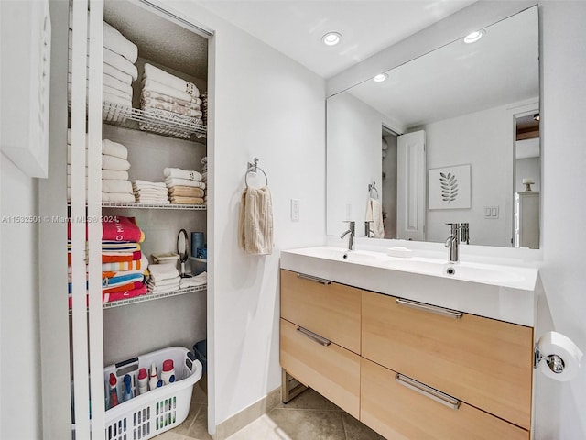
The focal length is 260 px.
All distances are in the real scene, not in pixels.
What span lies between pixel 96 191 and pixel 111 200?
0.80 meters

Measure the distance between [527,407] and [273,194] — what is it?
1394 millimetres

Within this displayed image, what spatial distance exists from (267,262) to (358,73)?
1.45 meters

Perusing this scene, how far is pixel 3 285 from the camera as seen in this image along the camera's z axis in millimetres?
364

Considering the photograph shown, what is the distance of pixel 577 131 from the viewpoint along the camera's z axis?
1.07 metres

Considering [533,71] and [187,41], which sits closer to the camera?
[533,71]

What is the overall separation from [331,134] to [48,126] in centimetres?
177

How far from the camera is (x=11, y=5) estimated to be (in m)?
0.33

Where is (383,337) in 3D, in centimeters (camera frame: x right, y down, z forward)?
(39, 51, 112)

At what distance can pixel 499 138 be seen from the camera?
1.32 m

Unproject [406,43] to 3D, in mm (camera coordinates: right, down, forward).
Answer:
(690, -1067, 1564)

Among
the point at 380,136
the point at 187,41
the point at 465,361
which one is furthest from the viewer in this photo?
the point at 380,136

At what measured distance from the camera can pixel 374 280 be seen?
45.8 inches

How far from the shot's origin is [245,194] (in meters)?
1.44

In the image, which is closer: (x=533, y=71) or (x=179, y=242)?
(x=533, y=71)

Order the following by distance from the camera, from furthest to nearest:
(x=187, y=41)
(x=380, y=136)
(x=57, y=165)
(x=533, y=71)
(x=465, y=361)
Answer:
(x=380, y=136) > (x=187, y=41) > (x=533, y=71) > (x=465, y=361) > (x=57, y=165)

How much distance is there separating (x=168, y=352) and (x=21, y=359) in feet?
4.53

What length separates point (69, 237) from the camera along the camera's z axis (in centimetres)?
58

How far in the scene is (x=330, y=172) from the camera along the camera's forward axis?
201 cm

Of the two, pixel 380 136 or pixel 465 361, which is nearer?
pixel 465 361

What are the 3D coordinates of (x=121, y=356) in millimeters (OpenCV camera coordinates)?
(-1001, 793, 1507)

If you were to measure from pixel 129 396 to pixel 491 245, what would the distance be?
2.03 metres

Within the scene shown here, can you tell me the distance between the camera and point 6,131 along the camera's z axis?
13.0 inches
